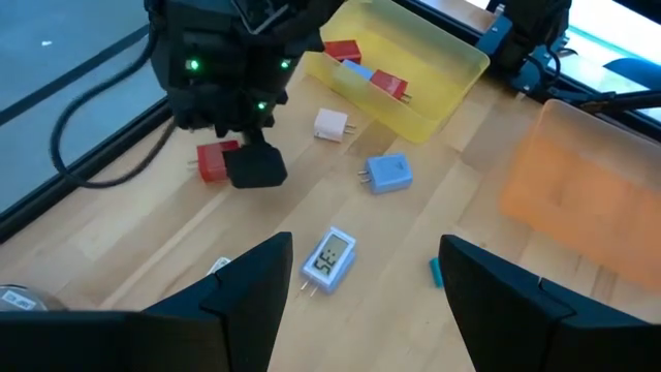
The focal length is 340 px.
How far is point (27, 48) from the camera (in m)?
1.63
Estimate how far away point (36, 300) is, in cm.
33.8
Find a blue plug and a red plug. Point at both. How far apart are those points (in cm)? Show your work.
Blue plug: pixel (386, 172), depth ≈ 45.6 cm
Red plug: pixel (343, 50), depth ≈ 55.7 cm
Offset across the image ≈ 21.6 cm
Depth offset = 55.7 - 45.6 = 10.1 cm
Straight-line distance = √(offset across the image² + depth offset²) = √(21.6² + 10.1²) = 23.8 cm
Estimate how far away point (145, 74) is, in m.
1.62
